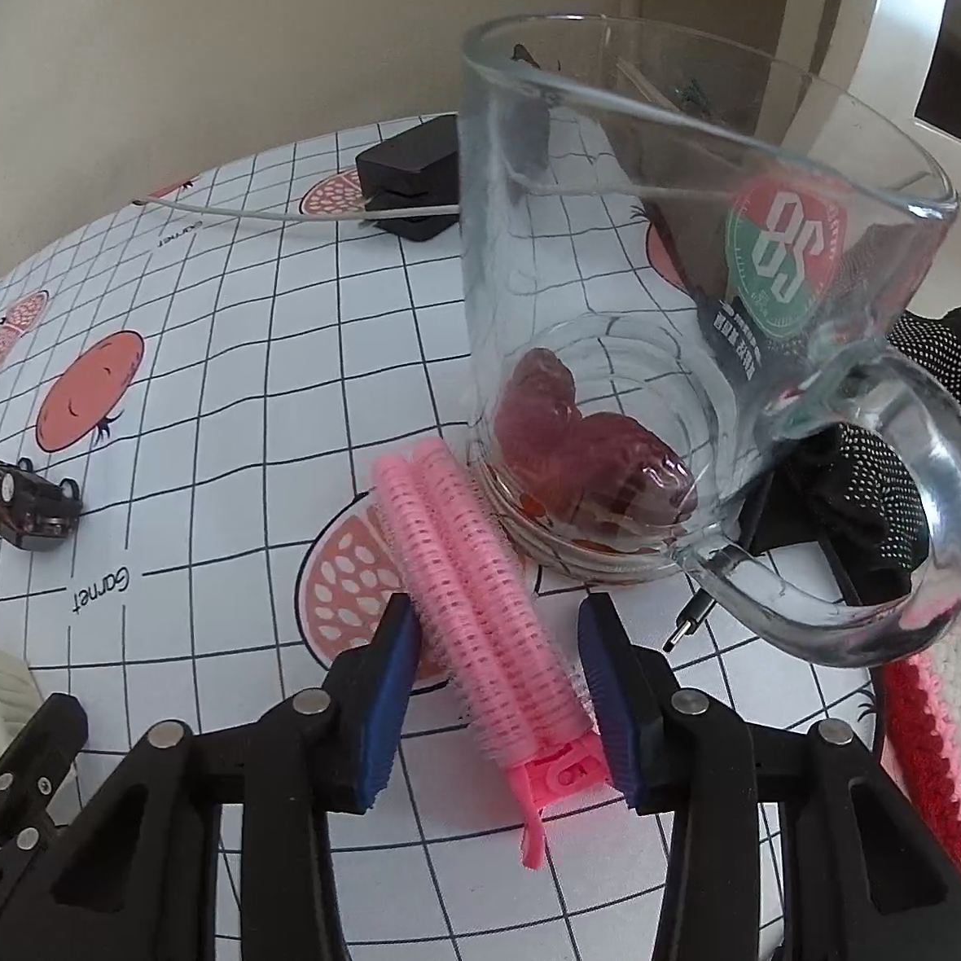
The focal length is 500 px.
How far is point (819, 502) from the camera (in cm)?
12.4
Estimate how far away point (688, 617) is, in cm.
11.0
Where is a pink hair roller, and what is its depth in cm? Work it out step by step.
Location: (478, 595)
Edges: (447, 668), (543, 627)
Size in pixels = sqrt((543 - 447)**2 + (668 - 627)**2) = 104 px
Physical size ~ 2.4 cm
Distance from the camera = focal length * physical size / size in pixels = 500 * 2.4 / 104 = 11.5 cm
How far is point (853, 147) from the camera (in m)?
0.102
